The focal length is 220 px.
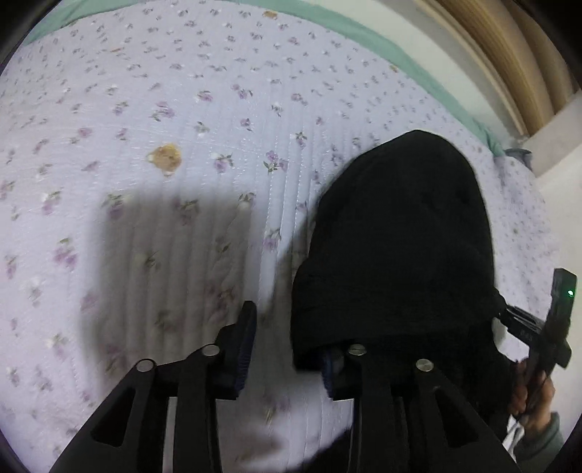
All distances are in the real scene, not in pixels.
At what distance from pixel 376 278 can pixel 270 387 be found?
85mm

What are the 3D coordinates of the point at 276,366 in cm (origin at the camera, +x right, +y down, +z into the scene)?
(-0.6, 6.8, 11.7)

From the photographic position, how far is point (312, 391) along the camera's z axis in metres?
0.121

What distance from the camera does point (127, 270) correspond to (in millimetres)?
94

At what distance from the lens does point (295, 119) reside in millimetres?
160

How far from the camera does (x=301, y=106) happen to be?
0.544 ft

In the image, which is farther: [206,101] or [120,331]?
[206,101]

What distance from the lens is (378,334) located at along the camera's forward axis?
3.69 inches

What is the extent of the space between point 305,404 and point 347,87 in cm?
29.9

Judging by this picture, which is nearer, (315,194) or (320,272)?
(320,272)

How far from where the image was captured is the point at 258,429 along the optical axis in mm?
101

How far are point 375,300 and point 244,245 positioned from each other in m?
0.077

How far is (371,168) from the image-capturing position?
14.0 cm

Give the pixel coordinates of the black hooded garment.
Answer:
(400, 237)

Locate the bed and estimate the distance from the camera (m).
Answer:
(175, 120), 0.119 m

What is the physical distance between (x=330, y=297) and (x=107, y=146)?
0.519 feet

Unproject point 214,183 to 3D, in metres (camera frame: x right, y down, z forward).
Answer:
(-0.043, -0.038, 0.124)

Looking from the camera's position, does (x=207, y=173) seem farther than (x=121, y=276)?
Yes

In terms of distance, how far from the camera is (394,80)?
0.256 meters
